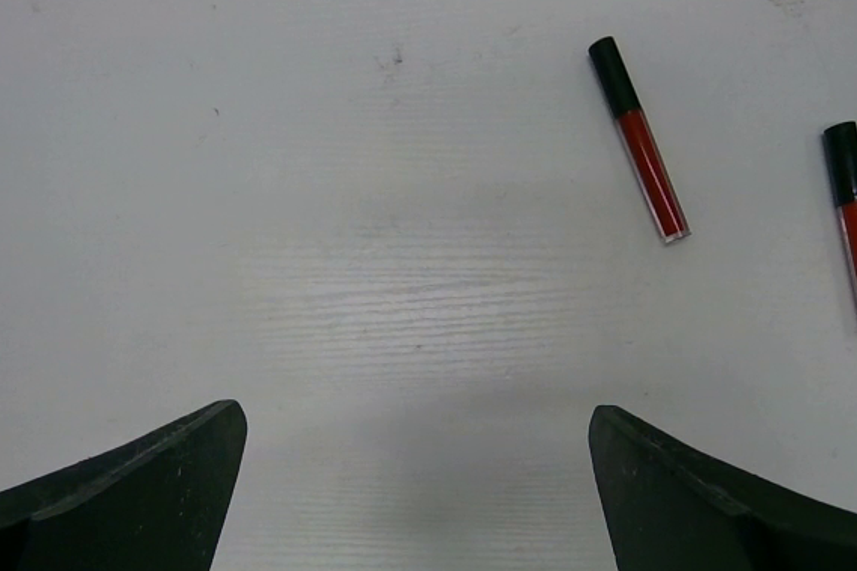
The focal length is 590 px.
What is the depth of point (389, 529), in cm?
28.5
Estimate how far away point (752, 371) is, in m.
0.28
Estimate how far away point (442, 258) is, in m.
0.29
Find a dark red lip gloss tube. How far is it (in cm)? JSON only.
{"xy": [606, 59], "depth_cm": 27.8}
